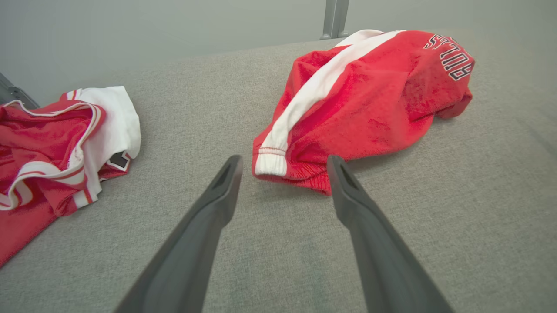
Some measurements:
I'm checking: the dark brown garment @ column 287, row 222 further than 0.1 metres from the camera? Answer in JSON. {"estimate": null}
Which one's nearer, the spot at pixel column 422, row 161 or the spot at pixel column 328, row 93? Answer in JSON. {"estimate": "spot at pixel column 328, row 93"}
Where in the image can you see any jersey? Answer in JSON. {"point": [52, 139]}
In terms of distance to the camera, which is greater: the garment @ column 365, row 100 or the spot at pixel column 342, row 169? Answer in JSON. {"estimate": "garment @ column 365, row 100"}
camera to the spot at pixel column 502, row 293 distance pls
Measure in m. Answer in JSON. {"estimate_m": 0.15}
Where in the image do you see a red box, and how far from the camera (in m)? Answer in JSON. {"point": null, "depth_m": null}
